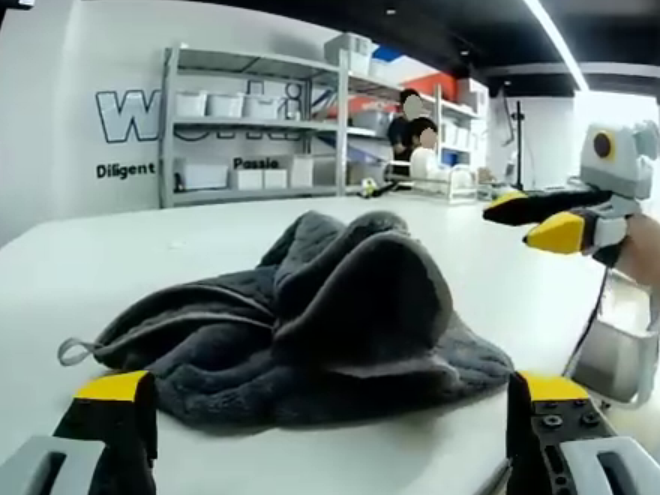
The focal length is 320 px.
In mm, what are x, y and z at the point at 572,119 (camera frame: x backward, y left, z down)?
(-4046, -4273, -2216)

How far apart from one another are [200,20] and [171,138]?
1.436 m

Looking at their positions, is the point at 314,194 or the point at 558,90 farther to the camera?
the point at 558,90

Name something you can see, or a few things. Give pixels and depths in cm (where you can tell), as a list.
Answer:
- grey towel (302, 330): 18.9 cm
- white table (39, 269)

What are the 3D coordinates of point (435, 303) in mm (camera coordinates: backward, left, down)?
(-156, -54, 29)

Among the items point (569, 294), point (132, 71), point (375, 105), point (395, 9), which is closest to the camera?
point (569, 294)

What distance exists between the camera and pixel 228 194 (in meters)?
2.439

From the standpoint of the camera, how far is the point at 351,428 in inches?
6.58

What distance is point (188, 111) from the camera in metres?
2.082

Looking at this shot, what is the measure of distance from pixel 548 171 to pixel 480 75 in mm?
2094

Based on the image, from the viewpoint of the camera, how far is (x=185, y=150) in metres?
2.532

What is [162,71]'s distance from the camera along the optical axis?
2.210 meters

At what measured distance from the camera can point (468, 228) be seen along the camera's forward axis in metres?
0.798

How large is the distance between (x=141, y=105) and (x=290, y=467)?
292.1 cm

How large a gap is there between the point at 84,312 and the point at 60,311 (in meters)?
0.038

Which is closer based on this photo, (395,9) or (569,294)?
(569,294)

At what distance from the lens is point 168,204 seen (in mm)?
2108

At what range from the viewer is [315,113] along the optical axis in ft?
10.652
